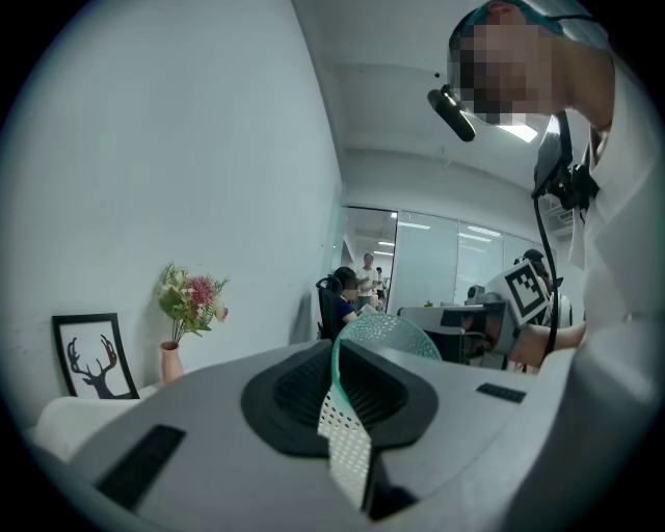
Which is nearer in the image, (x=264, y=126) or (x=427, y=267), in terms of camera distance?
(x=264, y=126)

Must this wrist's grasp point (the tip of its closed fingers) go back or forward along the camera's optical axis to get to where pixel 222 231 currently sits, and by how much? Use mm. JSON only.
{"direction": "forward", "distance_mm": 332}

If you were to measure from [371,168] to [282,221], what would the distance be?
2.330m

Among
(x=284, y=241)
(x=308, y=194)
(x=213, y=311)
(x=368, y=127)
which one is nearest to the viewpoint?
(x=213, y=311)

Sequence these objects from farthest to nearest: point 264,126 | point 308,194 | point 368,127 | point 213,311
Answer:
point 368,127 > point 308,194 > point 264,126 > point 213,311

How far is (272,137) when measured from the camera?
1.837ft

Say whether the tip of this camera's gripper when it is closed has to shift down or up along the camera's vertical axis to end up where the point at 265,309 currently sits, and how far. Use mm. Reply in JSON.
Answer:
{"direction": "down", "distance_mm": 176}

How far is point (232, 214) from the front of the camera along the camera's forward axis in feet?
1.537

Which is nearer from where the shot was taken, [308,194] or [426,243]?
[308,194]

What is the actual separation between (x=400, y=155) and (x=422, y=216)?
1.151 m

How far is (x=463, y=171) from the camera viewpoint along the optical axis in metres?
2.196

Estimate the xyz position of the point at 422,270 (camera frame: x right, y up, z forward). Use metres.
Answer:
(1.426, -0.086, 2.332)

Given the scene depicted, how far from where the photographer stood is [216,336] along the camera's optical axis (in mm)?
451

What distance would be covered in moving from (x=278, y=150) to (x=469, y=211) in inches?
124.26

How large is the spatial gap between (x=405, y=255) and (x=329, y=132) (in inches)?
78.94

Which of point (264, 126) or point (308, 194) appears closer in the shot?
point (264, 126)

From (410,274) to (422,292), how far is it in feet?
1.141

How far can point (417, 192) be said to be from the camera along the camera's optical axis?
233.2 centimetres

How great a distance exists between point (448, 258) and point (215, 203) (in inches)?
116.50

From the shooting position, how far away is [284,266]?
0.914 metres

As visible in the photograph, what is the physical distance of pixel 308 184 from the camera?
41.56 inches

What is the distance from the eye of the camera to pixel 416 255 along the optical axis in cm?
236.3

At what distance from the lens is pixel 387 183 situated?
2383 millimetres

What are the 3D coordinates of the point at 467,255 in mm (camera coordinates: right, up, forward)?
(2316, 180, 2240)

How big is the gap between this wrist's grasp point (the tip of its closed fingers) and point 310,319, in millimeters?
1546

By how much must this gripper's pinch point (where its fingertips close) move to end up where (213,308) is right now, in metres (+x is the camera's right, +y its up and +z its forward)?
(-0.277, -0.042, 0.181)

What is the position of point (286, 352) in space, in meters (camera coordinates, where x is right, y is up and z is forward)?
(-0.029, -0.052, 0.084)
